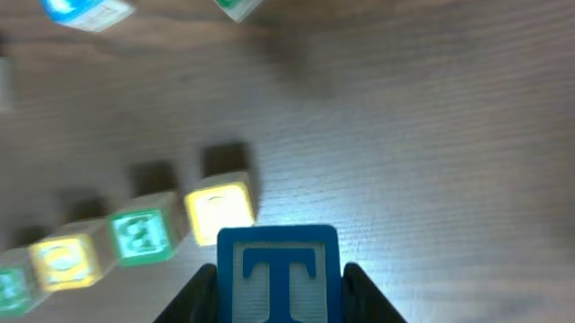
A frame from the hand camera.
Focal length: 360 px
Q: What's the depth to the point at <0, 80>?
A: Roughly 19.9 cm.
Q: Depth reading at the point at <385, 112>?
A: Approximately 20.0 cm.
Q: Straight-line distance, the point at <385, 112> to the point at <361, 160>?
A: Just about 3.0 cm.
Q: How far does the point at <19, 95> lie from the point of view of this shot?
A: 20.4 cm, roughly.
